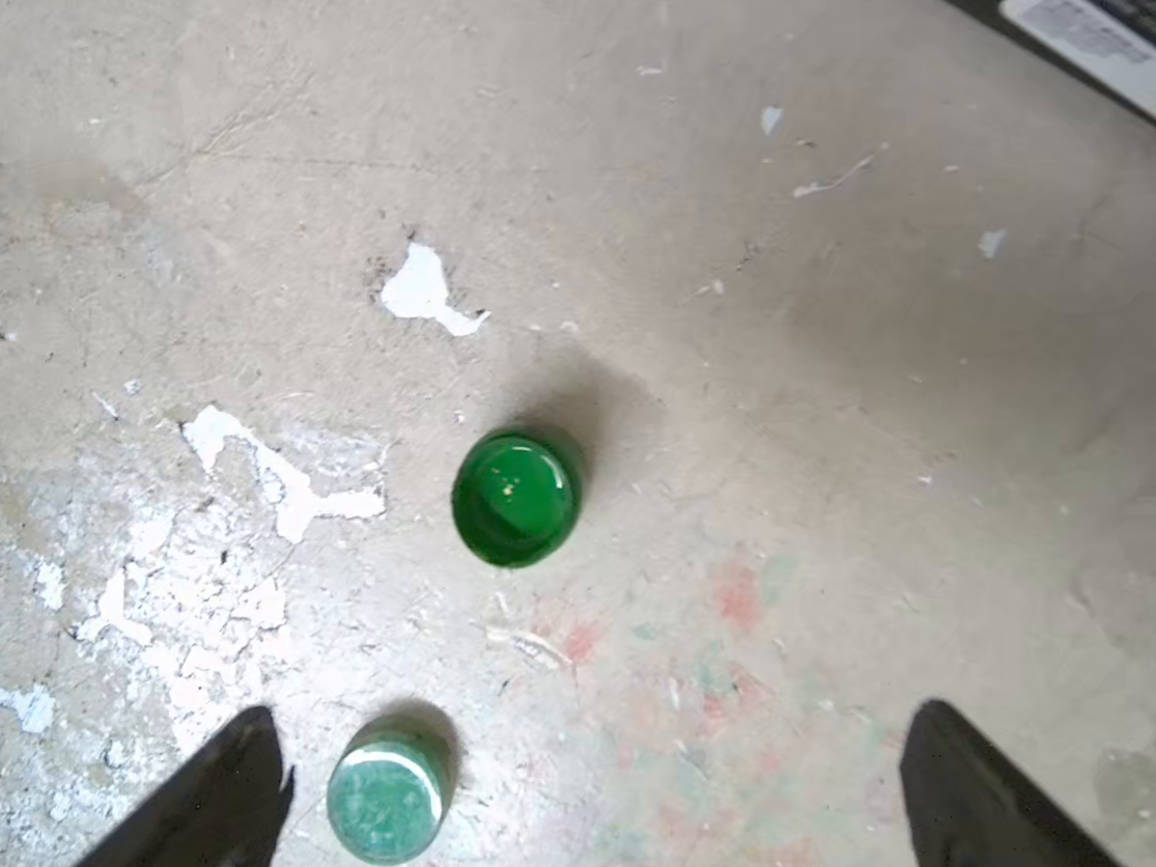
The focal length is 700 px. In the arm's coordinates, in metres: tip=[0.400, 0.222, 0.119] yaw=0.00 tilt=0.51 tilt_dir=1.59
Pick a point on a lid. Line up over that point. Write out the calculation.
Lid: at (385, 804)
Where the gripper would land: (597, 554)
Offset right in the picture ≈ -0.058 m
Offset up in the picture ≈ -0.062 m
Picture right, in the arm's axes = (cos(yaw), sin(yaw)) = (cos(0.00), sin(0.00)) = (1.000, 0.000)
Picture up, in the arm's axes = (-sin(yaw), cos(yaw)) = (0.000, 1.000)
Move = offset right * picture right + offset up * picture up = -0.058 * (1.000, 0.000) + (-0.062) * (0.000, 1.000) = (-0.058, -0.062) m
Goal = tip + move = (0.400, 0.222) + (-0.058, -0.062) = (0.342, 0.160) m
Length of the move = sqrt((-0.058)^2 + (-0.062)^2) = 0.085 m
Lined up already (within 0.02 m)? 0.085 >= 0.02, so no
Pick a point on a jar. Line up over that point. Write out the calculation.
Jar: at (519, 499)
Where the gripper would land: (597, 554)
Offset right in the picture ≈ -0.020 m
Offset up in the picture ≈ 0.020 m
Picture right, in the arm's axes = (cos(yaw), sin(yaw)) = (cos(0.00), sin(0.00)) = (1.000, 0.000)
Picture up, in the arm's axes = (-sin(yaw), cos(yaw)) = (0.000, 1.000)
Move = offset right * picture right + offset up * picture up = -0.020 * (1.000, 0.000) + 0.020 * (0.000, 1.000) = (-0.020, 0.020) m
Goal = tip + move = (0.400, 0.222) + (-0.020, 0.020) = (0.380, 0.242) m
Length of the move = sqrt((-0.020)^2 + 0.020^2) = 0.028 m
Lined up already (within 0.02 m)? 0.028 >= 0.02, so no
